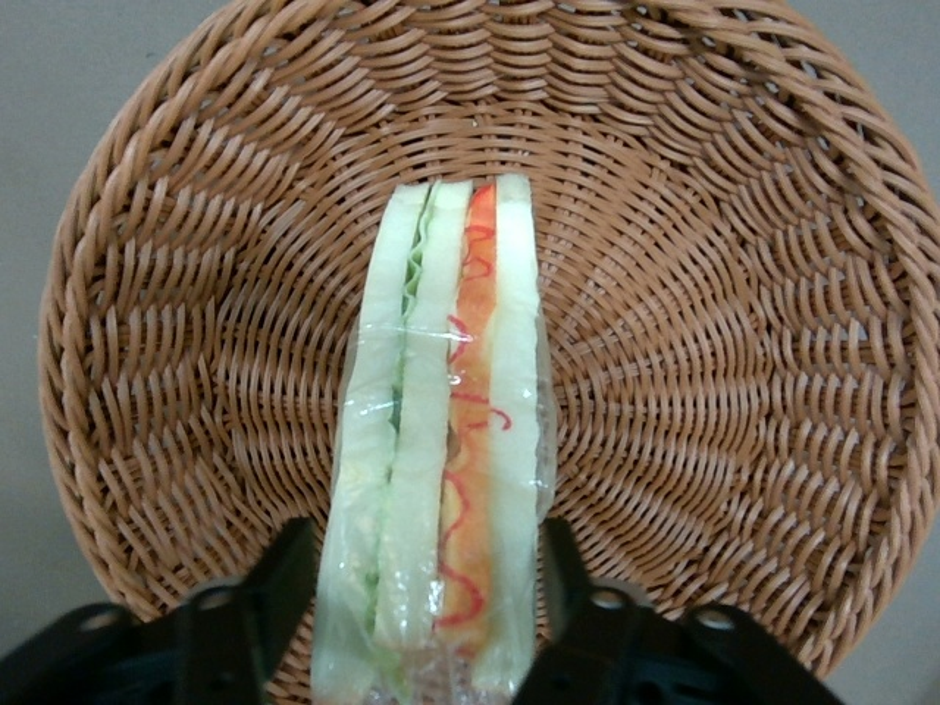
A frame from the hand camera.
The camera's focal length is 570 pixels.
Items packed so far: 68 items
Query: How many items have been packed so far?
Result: So far, 68 items have been packed.
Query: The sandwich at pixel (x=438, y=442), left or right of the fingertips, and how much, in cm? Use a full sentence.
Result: The lateral offset of the sandwich at pixel (x=438, y=442) from the gripper fingertips is 0.3 centimetres right.
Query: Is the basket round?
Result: Yes, it is round
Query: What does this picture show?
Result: A sandwich in clear plastic wrap is held between two black gripper fingers over a round wicker basket.
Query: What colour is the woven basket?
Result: Light brown
